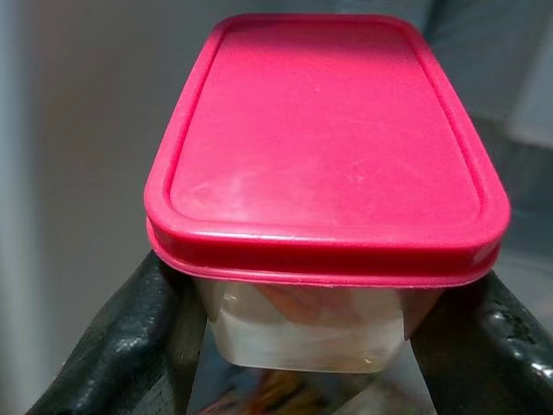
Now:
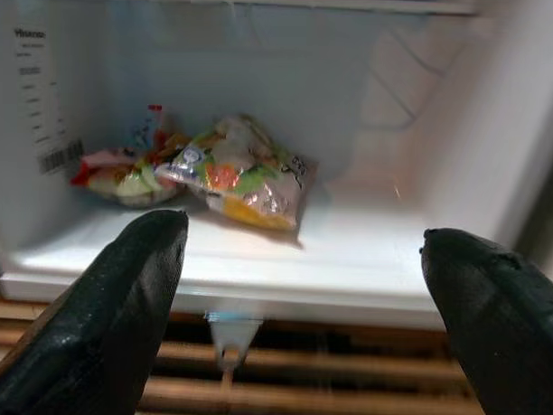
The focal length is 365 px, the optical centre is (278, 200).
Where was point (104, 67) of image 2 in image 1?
hidden
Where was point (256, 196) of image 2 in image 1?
out of view
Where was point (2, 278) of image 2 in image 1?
out of view
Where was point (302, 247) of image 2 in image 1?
out of view
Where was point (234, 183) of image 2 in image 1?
out of view
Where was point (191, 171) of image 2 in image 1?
out of view
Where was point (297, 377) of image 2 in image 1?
out of view
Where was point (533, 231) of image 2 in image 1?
out of view
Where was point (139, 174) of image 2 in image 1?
out of view
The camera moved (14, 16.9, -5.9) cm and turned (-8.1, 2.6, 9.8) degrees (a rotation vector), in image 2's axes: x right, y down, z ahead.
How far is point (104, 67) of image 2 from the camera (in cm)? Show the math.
In image 1: hidden, so can't triangulate
Depth: about 37.3 cm
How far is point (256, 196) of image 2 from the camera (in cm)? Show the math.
In image 1: out of view, so can't triangulate
Depth: about 30.7 cm
